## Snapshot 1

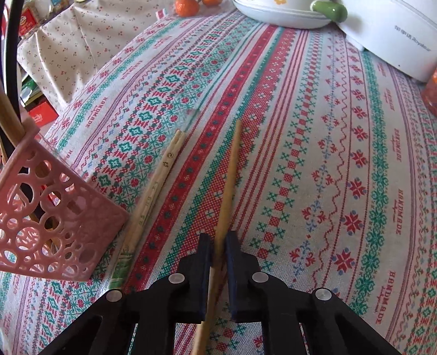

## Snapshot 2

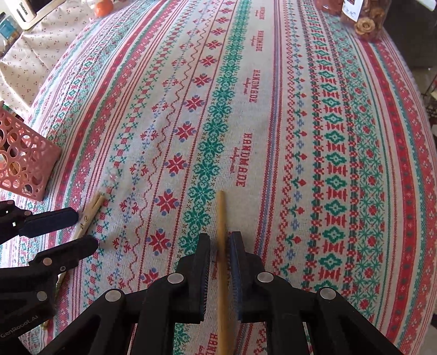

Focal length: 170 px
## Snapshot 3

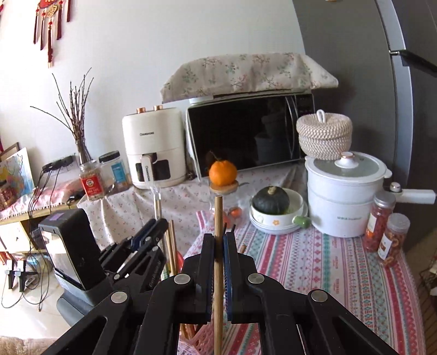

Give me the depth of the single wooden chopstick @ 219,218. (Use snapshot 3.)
Roughly 13.5 cm
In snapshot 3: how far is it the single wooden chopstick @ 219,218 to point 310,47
Roughly 105.0 cm
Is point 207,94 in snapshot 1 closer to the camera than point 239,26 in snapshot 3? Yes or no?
Yes
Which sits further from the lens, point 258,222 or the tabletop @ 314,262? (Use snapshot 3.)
Point 258,222
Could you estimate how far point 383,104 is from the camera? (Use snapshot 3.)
Roughly 47.6 cm
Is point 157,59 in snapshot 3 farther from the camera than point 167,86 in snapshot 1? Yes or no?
Yes
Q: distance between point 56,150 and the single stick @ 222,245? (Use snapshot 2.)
Roughly 20.5 cm
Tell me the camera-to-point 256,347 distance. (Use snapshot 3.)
Roughly 26.5 cm
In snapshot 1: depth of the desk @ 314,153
Roughly 14.6 cm
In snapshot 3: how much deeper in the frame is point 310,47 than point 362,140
Roughly 13.2 cm
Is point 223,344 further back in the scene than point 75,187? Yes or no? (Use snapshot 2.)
No
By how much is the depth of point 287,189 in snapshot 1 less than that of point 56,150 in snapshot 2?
3.3 cm
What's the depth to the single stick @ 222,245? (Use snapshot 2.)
Roughly 12.6 cm
